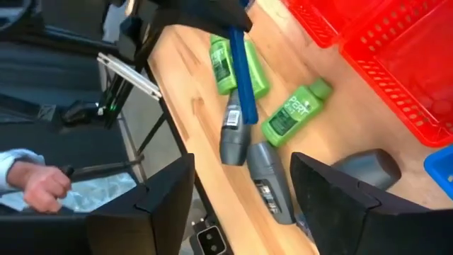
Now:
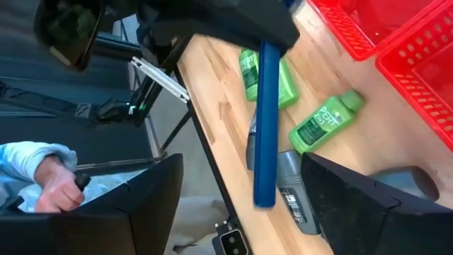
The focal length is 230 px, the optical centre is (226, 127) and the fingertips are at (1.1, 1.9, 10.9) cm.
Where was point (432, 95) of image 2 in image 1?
[393, 81]
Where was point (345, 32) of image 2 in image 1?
[310, 21]
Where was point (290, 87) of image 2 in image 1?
[261, 78]
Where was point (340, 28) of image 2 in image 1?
[306, 17]
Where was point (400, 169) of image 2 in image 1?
[365, 153]
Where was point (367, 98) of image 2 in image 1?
[334, 86]
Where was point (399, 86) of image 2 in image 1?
[361, 71]
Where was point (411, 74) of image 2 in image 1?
[373, 60]
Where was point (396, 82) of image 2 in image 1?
[358, 67]
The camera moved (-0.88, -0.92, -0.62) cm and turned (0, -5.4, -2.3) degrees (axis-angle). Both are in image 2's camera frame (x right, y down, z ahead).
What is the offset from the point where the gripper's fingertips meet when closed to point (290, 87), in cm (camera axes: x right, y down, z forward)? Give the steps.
In image 1: (261, 78)
Lens distortion: small
Corrected for the turn = (261, 78) rotated by (0, 5.4, 2.3) degrees = (286, 79)
Shift in y = 79 − 87 = -8 px, too small to triangulate
Estimated depth ≈ 31.2 cm
Right of the camera = (x − centre x) × depth / focal length = (290 − 226) × 31.2 / 230 = 8.7 cm
Down from the camera = (y − centre y) × depth / focal length = (87 − 127) × 31.2 / 230 = -5.4 cm
Offset = (right, down, depth) − fingertips = (8.7, -5.4, 31.2) − (1.1, 1.9, 10.9) = (7.6, -7.3, 20.3) cm
If I closed now, would that point be between the fingertips? no
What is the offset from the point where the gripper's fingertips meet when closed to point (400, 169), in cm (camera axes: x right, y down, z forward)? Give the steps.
In image 1: (365, 153)
Lens distortion: small
Corrected for the turn = (365, 153) rotated by (0, 5.4, 2.3) degrees = (395, 161)
Shift in y = 161 − 169 = -8 px, too small to triangulate
Estimated depth ≈ 20.9 cm
Right of the camera ≈ 16.1 cm
Down from the camera ≈ 3.9 cm
Offset = (right, down, depth) − fingertips = (16.1, 3.9, 20.9) − (1.1, 1.9, 10.9) = (15.0, 2.0, 10.0) cm
If I closed now, would that point be between the fingertips? no
